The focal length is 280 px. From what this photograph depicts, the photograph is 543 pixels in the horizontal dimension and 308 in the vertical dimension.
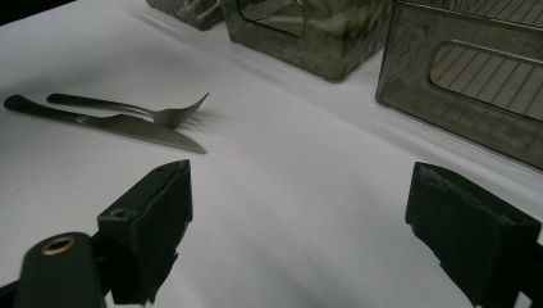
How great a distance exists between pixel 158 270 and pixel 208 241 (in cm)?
8.6

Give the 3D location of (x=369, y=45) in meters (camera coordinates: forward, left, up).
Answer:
(0.243, -0.086, 0.095)

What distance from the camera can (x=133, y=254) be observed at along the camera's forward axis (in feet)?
0.210

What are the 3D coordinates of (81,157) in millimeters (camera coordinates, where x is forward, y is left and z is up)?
(217, 149, -3)

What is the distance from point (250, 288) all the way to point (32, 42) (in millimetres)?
445

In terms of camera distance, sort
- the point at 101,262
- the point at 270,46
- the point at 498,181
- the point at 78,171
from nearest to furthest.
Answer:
the point at 101,262 → the point at 498,181 → the point at 78,171 → the point at 270,46

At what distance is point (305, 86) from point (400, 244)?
0.481ft

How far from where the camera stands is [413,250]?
0.141 m

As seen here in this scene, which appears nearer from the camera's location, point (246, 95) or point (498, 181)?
point (498, 181)

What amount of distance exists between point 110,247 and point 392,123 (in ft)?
0.620

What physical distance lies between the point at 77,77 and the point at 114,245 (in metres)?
0.310

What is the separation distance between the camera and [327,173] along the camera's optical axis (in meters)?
0.179

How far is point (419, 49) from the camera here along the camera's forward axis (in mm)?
169

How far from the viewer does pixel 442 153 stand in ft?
0.583

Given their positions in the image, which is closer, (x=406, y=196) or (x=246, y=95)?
(x=406, y=196)

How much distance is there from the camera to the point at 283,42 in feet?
0.823

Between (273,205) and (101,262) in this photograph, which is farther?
(273,205)

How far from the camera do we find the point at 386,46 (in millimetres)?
186

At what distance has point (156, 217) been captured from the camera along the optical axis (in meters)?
0.072

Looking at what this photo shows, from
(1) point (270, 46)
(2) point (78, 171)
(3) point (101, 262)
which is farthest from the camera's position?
(1) point (270, 46)

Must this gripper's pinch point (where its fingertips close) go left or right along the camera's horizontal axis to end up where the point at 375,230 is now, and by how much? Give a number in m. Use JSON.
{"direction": "right", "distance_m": 0.048}

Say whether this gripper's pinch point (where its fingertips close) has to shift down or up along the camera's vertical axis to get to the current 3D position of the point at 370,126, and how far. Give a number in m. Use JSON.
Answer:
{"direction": "up", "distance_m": 0.026}

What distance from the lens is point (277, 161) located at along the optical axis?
19.1cm

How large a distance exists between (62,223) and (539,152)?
11.45 inches

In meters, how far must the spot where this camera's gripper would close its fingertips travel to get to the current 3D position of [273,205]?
0.062

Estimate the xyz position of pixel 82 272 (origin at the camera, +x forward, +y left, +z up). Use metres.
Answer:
(0.053, 0.036, -0.023)

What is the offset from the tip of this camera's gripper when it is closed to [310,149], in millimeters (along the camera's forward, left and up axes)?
(81, -18, 10)
